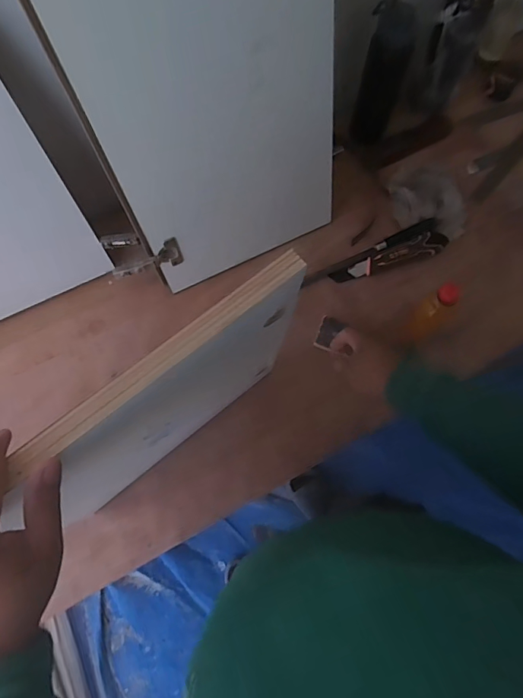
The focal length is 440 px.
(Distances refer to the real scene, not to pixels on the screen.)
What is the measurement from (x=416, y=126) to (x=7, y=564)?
3.377 feet

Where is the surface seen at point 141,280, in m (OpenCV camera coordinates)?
(-0.236, -0.133, 0.871)

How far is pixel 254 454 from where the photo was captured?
2.579 feet

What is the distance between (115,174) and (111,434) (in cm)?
40.6

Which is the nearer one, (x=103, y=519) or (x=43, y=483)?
(x=43, y=483)

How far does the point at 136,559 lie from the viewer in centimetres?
71.6

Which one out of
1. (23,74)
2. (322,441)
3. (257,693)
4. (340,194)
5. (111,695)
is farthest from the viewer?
(111,695)

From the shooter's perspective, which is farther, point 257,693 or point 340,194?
point 340,194

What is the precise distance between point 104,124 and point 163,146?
9.2 centimetres

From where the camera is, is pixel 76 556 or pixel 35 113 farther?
pixel 76 556

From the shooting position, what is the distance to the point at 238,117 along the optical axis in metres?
0.664

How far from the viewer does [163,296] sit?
0.858 m

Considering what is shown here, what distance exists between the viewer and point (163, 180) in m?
0.673

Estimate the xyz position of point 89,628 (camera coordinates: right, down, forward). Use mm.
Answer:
(-490, 795, 1265)

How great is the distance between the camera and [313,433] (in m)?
0.806

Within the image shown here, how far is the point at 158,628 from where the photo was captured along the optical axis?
127.2 centimetres

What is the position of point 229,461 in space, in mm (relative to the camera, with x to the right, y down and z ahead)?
(-57, 196, 778)

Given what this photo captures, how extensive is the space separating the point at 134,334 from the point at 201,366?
6.53 inches

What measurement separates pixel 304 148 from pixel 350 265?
235 millimetres

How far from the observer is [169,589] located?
130.2 cm

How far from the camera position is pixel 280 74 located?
2.094 ft

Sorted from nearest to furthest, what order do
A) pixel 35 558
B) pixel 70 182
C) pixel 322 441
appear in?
pixel 35 558 → pixel 70 182 → pixel 322 441

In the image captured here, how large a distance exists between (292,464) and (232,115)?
1.896ft
